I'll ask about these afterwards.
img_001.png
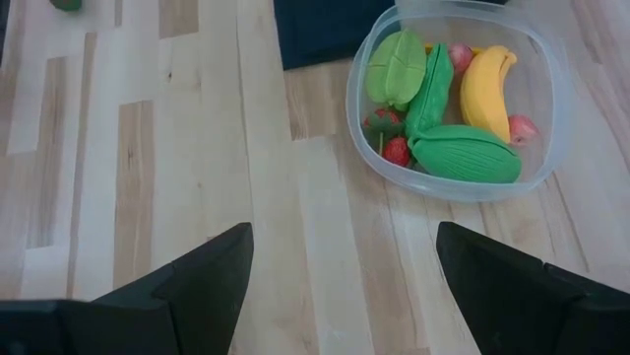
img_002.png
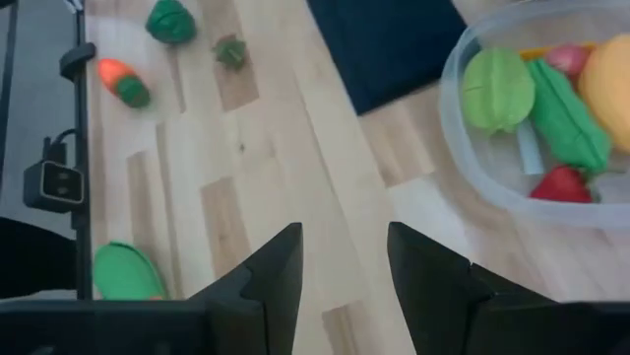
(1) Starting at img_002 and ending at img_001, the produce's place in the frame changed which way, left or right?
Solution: left
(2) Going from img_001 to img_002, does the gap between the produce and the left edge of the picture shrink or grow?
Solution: grow
